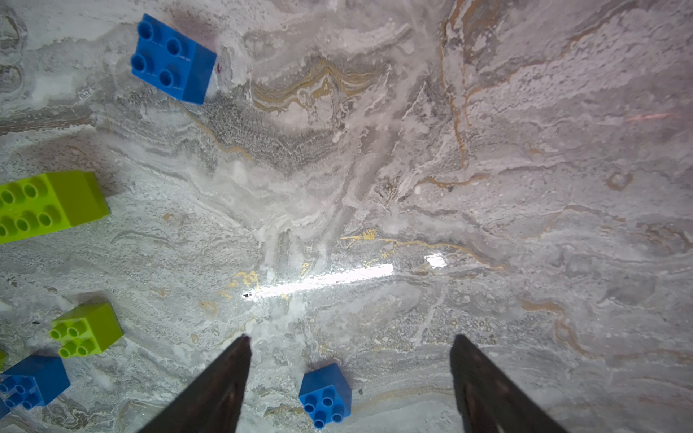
- To slide the square lime brick at (85,329) to the nearest side edge of the photo, which way should it move, left or right?
(1) right
(2) left
- 2
- Seen from the camera, would moving leftward make the gripper's sideways miss of the square lime brick at (85,329) worse?
(1) no
(2) yes
- 1
